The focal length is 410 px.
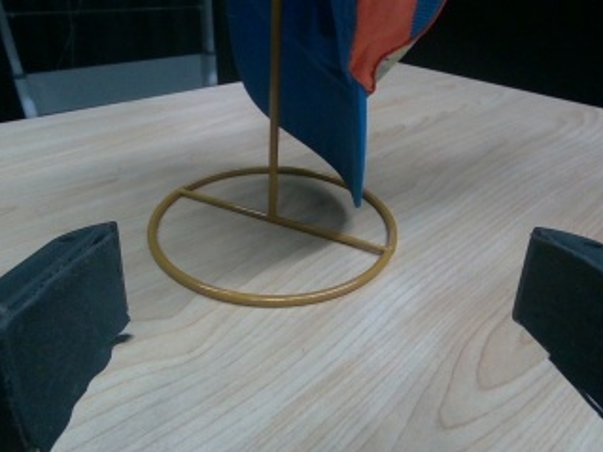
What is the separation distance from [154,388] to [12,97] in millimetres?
1696

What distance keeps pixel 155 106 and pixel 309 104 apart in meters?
0.294

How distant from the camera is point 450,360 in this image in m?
0.186

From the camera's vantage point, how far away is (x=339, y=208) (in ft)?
0.960

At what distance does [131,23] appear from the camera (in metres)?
1.743

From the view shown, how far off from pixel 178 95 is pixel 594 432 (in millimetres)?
505

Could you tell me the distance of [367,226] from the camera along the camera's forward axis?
27.6cm

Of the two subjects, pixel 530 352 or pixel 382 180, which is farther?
pixel 382 180

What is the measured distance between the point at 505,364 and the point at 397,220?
4.82 inches

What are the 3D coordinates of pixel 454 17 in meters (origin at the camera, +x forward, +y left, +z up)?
(1.449, -0.530, 0.723)

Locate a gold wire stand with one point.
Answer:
[275,235]

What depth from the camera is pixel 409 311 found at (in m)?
0.210

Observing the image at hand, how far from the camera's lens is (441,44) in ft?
5.019

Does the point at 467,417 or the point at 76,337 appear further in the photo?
the point at 467,417

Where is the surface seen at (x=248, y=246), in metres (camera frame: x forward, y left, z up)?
(0.249, 0.033, -0.013)

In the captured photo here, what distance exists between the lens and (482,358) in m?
0.188

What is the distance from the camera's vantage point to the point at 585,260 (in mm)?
74

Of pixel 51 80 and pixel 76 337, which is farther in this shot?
pixel 51 80
